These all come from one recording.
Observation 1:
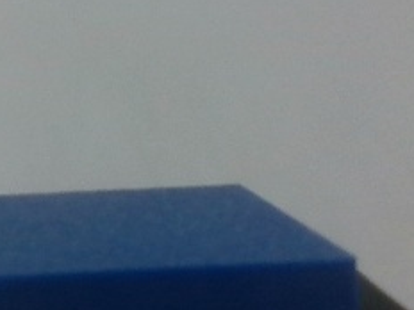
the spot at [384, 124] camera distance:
0.32 m
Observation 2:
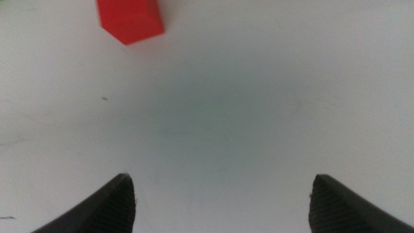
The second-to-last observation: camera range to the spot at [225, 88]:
0.31 m
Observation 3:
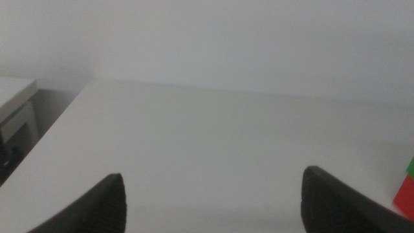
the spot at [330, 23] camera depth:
0.58 m
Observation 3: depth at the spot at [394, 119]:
0.59 m
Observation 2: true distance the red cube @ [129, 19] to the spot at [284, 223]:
0.25 m
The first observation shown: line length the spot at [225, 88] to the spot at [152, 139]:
0.03 m
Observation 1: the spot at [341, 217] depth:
0.32 m
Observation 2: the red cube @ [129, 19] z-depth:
0.29 m
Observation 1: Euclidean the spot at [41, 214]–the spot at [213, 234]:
0.04 m
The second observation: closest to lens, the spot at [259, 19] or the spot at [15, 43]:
the spot at [259, 19]
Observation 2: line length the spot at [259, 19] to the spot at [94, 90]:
0.20 m
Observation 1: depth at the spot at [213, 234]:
0.13 m
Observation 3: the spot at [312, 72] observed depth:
0.63 m
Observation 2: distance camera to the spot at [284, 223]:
0.28 m
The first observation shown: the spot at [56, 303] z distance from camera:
0.10 m
